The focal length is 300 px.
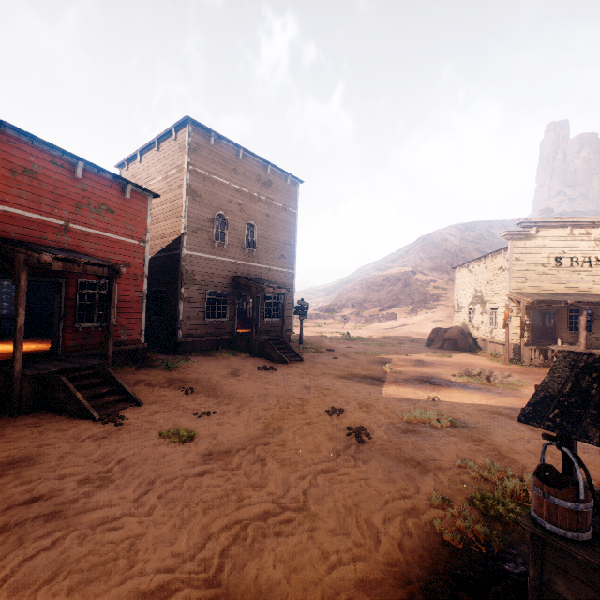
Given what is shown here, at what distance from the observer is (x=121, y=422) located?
21.1 feet

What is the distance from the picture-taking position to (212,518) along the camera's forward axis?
3709 mm

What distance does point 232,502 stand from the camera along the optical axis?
4.03 m

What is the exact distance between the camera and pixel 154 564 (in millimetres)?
3018

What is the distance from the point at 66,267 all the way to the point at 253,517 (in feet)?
23.7

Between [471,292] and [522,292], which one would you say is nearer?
[522,292]

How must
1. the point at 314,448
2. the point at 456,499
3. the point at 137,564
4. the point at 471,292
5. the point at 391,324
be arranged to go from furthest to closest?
1. the point at 391,324
2. the point at 471,292
3. the point at 314,448
4. the point at 456,499
5. the point at 137,564

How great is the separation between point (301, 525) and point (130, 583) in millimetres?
1803

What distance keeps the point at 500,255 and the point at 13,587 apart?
24669 millimetres

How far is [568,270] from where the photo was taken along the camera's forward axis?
1864 centimetres

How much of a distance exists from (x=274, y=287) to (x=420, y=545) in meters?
12.7

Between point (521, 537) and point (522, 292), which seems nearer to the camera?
point (521, 537)

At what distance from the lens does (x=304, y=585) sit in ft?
9.43

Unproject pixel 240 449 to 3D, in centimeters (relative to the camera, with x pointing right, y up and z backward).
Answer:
(-109, -274, -550)

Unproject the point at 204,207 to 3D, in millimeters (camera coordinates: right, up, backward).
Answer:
(-4649, 4511, -14656)

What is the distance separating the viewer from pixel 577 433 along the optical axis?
2.37m

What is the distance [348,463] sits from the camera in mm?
5082

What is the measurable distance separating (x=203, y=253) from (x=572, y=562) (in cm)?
1469

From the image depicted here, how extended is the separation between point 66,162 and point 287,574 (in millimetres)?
11715

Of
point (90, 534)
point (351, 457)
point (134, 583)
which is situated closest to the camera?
point (134, 583)

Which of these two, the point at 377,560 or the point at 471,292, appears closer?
the point at 377,560

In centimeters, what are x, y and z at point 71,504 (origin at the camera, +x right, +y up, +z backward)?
(-295, -264, -387)

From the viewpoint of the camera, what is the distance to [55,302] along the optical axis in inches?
360
